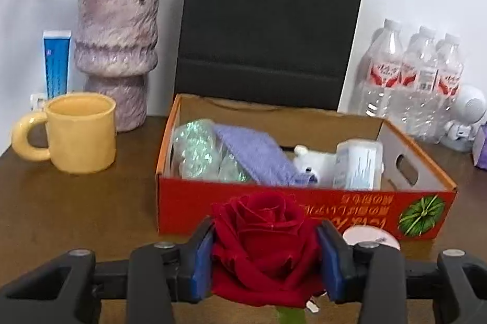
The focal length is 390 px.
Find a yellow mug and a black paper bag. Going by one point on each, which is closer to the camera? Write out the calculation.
Yellow mug: pixel (78, 137), depth ≈ 43.8 cm
Black paper bag: pixel (272, 27), depth ≈ 55.2 cm
Compare the depths: 43.8 < 55.2
Closer: yellow mug
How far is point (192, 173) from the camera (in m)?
0.427
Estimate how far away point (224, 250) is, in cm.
12.8
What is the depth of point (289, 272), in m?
0.129
